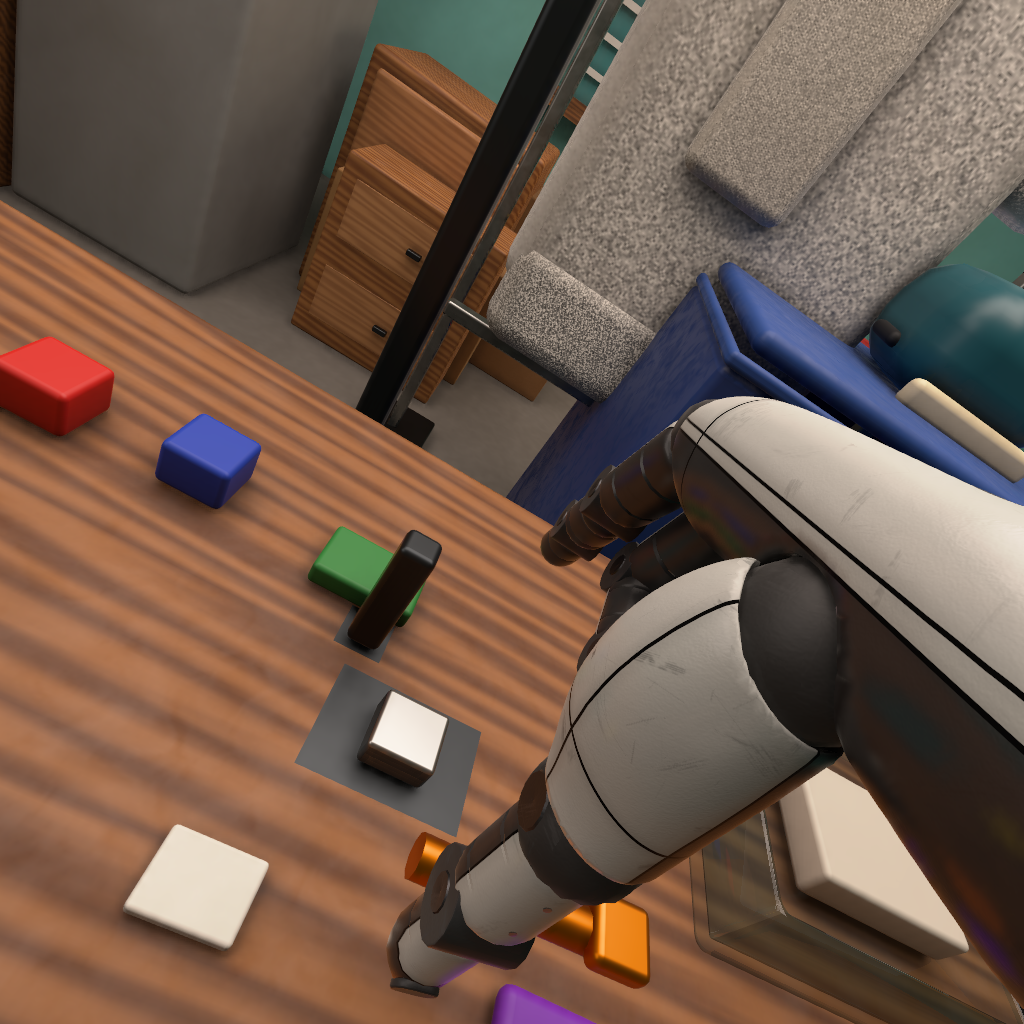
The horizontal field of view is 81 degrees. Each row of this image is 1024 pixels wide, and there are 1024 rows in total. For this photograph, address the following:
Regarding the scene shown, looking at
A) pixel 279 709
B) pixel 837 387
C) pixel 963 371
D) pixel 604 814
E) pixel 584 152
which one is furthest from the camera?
pixel 584 152

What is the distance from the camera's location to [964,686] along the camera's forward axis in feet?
0.23

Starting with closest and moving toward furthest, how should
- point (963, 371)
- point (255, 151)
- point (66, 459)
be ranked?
point (66, 459) → point (963, 371) → point (255, 151)

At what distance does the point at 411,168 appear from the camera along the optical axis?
6.421ft

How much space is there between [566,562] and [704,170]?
3.589 ft

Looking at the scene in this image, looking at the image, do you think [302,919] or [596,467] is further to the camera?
[596,467]

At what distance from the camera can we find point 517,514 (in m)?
0.75

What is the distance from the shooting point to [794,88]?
1.00m

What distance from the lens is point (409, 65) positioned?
1.92 meters

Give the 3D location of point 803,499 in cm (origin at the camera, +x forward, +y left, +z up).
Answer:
(10.5, -5.2, 0.2)

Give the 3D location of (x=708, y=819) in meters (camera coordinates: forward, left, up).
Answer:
(0.104, -0.034, -0.054)

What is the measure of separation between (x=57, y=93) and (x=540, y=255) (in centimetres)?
147.7

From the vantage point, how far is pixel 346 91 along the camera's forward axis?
85.17 inches

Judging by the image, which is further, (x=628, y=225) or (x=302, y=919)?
(x=628, y=225)

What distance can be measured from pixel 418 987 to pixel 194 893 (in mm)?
232

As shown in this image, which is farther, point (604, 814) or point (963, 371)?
point (963, 371)

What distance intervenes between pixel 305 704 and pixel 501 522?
337mm

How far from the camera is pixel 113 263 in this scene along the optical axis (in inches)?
72.07

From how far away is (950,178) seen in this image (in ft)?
3.51

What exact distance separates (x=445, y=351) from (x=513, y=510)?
145.4 centimetres

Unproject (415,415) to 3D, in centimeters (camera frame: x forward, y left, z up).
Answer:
(205.0, 33.3, 33.3)

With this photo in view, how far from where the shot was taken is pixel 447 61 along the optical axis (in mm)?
2913

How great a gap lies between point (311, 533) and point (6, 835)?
29.5 cm
